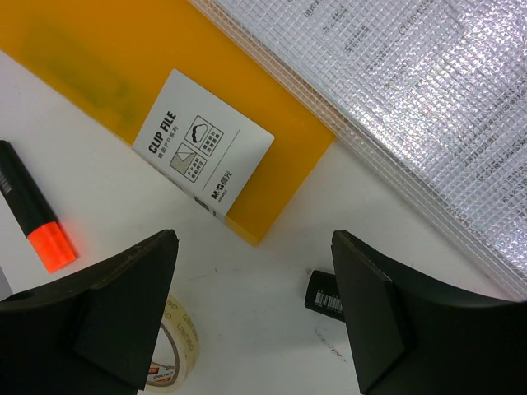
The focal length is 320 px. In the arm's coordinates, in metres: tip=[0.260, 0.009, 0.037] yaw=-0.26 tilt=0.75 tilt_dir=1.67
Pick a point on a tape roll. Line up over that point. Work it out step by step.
Tape roll: pixel (176, 353)
Going straight down, the gripper lands at: (276, 218)
Gap right in the picture ≈ -0.067 m
Gap up in the picture ≈ -0.095 m
Picture right, in the arm's axes = (cos(yaw), sin(yaw)) = (cos(-0.26), sin(-0.26)) = (0.966, -0.257)
Picture up, in the arm's axes = (-sin(yaw), cos(yaw)) = (0.257, 0.966)
Move = gap right × picture right + gap up × picture up = -0.067 × (0.966, -0.257) + (-0.095) × (0.257, 0.966) = (-0.089, -0.075) m
New position = tip + move = (0.260, 0.009) + (-0.089, -0.075) = (0.171, -0.066) m
Length of the move = √((-0.089)² + (-0.075)²) = 0.116 m
Lined up to begin with (within 0.02 m)? 0.116 ≥ 0.02, so no
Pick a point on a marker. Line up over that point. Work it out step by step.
Marker: pixel (37, 220)
Going straight down, the gripper lands at: (276, 218)
Gap right in the picture ≈ -0.175 m
Gap up in the picture ≈ -0.010 m
Picture right, in the arm's axes = (cos(yaw), sin(yaw)) = (cos(-0.26), sin(-0.26)) = (0.966, -0.257)
Picture up, in the arm's axes = (-sin(yaw), cos(yaw)) = (0.257, 0.966)
Move = gap right × picture right + gap up × picture up = -0.175 × (0.966, -0.257) + (-0.010) × (0.257, 0.966) = (-0.172, 0.035) m
New position = tip + move = (0.260, 0.009) + (-0.172, 0.035) = (0.088, 0.044) m
Length of the move = √((-0.172)² + 0.035²) = 0.176 m
Lined up to begin with (within 0.02 m)? 0.176 ≥ 0.02, so no
